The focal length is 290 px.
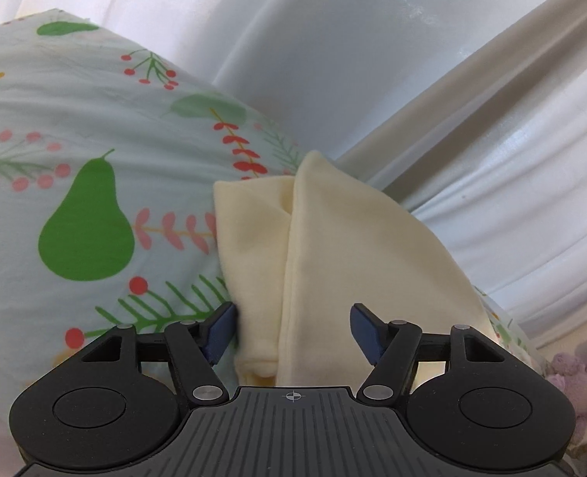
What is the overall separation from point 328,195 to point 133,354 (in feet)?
0.69

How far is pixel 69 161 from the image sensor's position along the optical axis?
0.14 m

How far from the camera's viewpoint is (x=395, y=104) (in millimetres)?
304

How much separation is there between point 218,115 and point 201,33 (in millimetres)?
124

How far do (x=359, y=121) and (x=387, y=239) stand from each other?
16.1 cm

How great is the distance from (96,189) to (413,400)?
0.19 metres

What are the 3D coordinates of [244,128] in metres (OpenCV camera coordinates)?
(-0.049, -0.110, 0.274)

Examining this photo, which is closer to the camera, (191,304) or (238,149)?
(191,304)

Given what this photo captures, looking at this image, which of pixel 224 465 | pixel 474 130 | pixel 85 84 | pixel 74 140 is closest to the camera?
pixel 224 465

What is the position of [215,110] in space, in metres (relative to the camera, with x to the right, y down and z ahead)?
(-0.077, -0.126, 0.260)

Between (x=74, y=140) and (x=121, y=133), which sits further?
(x=121, y=133)

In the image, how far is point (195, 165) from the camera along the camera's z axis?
0.694ft

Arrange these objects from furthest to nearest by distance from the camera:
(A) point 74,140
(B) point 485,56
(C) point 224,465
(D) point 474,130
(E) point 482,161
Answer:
(E) point 482,161, (D) point 474,130, (B) point 485,56, (A) point 74,140, (C) point 224,465

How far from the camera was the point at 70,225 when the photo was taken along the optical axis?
129 millimetres

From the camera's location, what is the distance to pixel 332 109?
0.32 metres

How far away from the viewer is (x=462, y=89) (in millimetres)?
269

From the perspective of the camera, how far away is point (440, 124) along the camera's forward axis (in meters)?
0.32

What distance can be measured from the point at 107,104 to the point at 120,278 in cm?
15.3

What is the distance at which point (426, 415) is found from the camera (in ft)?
0.16

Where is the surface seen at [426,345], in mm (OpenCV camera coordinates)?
(45, 36, 87)

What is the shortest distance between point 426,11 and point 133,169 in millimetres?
316

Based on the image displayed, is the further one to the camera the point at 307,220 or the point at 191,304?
the point at 307,220

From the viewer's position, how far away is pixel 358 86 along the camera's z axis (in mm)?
296
